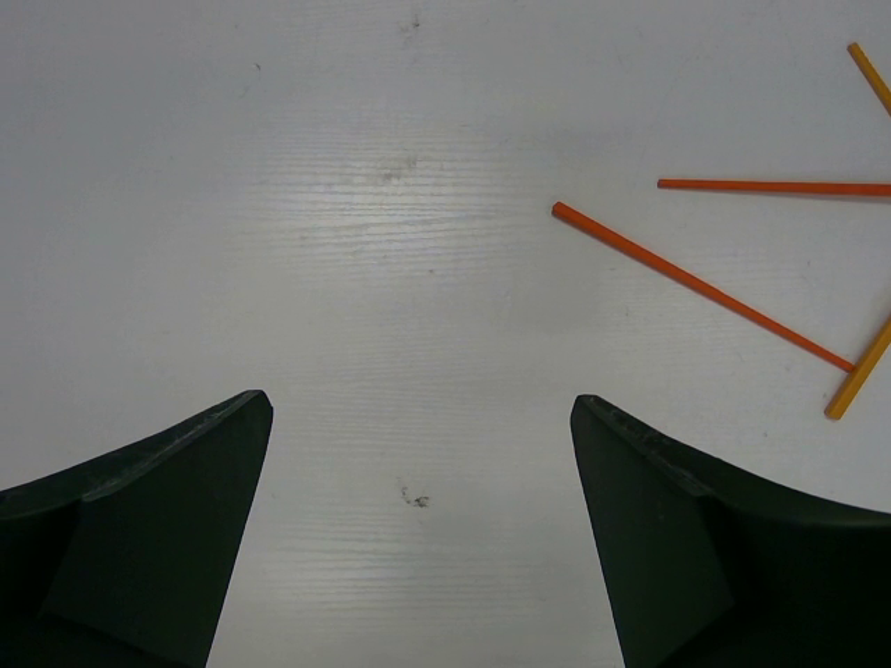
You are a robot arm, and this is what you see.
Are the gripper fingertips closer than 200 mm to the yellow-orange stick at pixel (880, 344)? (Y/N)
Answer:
N
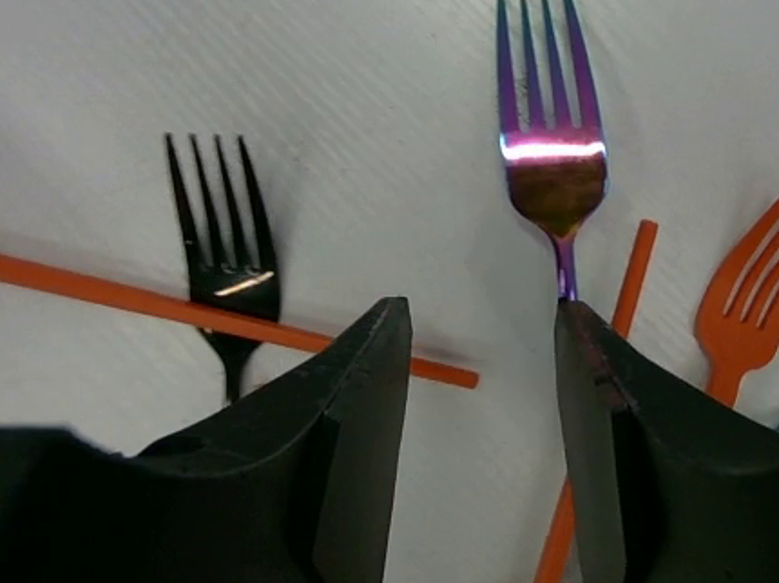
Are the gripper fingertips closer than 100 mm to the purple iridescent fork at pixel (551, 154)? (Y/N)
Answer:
Y
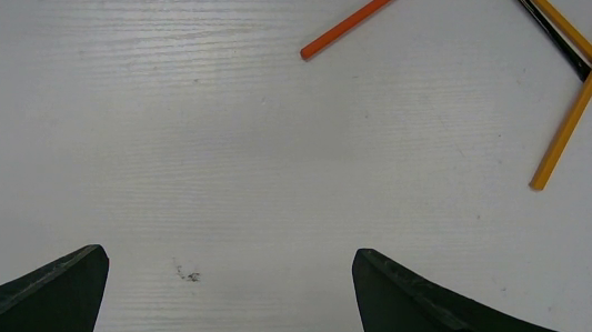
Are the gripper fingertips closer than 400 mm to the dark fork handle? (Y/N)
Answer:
Y
